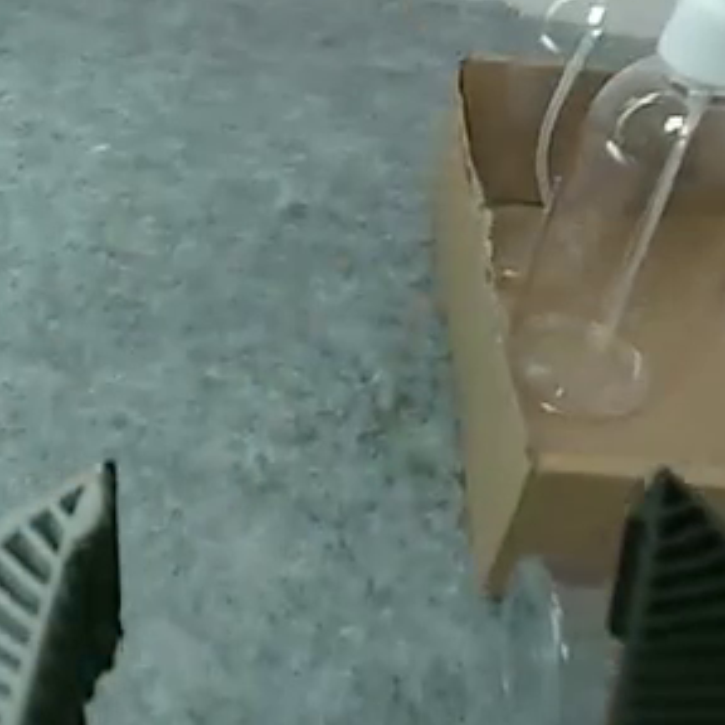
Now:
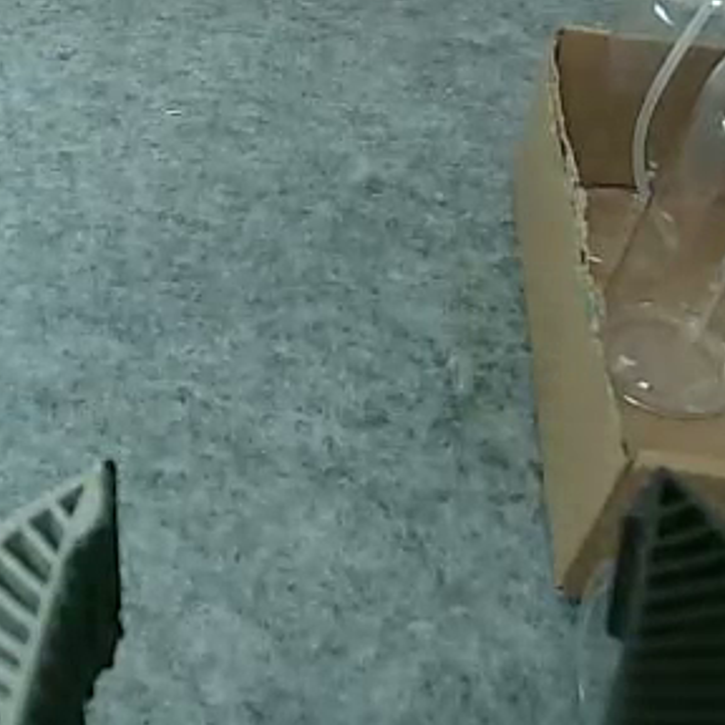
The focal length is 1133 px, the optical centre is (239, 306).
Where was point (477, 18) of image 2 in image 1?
[391, 46]
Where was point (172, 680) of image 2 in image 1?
[117, 694]
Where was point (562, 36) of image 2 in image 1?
[464, 65]
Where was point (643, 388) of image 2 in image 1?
[558, 395]
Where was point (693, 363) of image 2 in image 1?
[605, 368]
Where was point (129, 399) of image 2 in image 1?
[68, 426]
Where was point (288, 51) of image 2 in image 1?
[209, 85]
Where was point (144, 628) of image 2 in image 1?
hidden
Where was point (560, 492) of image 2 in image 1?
[478, 497]
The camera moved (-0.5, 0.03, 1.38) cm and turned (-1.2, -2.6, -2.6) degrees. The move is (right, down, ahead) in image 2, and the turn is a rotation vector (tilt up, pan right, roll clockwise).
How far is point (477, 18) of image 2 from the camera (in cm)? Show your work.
Same point in image 1: (391, 46)
Lens distortion: small
With the camera's turn undone = (391, 46) rotated by (1.2, 2.6, 2.6) degrees = (457, 27)
Shift in x = 457 - 477 = -20 px
Pixels from centre = 457 - 239 = 218 px
Depth = (focal length * move right - pixels from centre * move ahead) / shift = (1133 * (-0.5) - 218 * 1.38) / (-20) = (-566.5 - 300.84) / (-20) = -867.34 / (-20) = 43.4 cm
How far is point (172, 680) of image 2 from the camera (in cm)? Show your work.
Same point in image 1: (117, 694)
Lens distortion: small
With the camera's turn undone = (117, 694) rotated by (1.2, 2.6, 2.6) degrees = (153, 661)
Shift in x = 153 - 172 = -19 px
Pixels from centre = 153 - 239 = -86 px
Depth = (focal length * move right - pixels from centre * move ahead) / shift = (1133 * (-0.5) - (-86) * 1.38) / (-19) = (-566.5 - (-118.68)) / (-19) = -447.82 / (-19) = 23.6 cm
